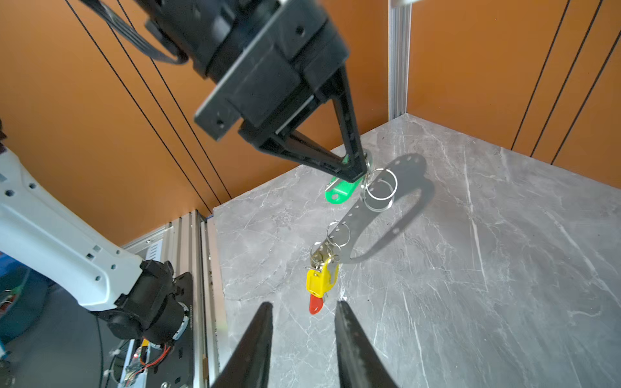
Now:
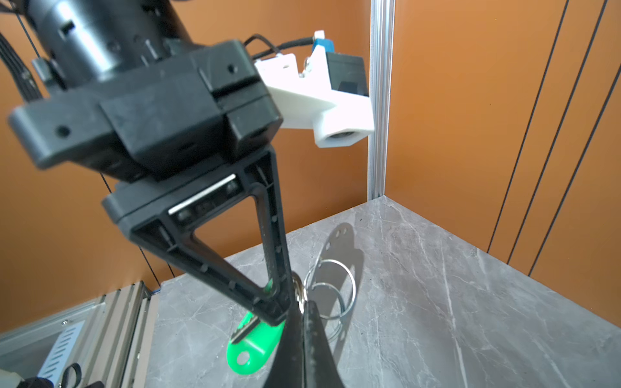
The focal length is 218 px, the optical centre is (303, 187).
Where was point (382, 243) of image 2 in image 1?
[404, 155]
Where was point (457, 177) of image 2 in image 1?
[485, 76]
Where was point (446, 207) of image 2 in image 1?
[471, 111]
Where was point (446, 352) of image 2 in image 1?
[462, 229]
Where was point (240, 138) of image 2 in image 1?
moved
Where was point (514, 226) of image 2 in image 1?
[542, 116]
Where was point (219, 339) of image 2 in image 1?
[269, 239]
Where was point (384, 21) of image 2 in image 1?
out of view
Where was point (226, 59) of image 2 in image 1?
moved
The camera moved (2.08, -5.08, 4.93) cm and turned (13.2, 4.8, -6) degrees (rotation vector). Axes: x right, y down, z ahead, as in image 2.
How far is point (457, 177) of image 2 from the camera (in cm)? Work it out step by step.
Same point in image 1: (485, 76)
Lens distortion: small, but non-square pixels can throw off triangulation
Depth: about 51.3 cm
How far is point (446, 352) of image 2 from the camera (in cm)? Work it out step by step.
Same point in image 1: (462, 229)
Lens distortion: small, but non-square pixels can throw off triangulation
Depth: about 33.9 cm
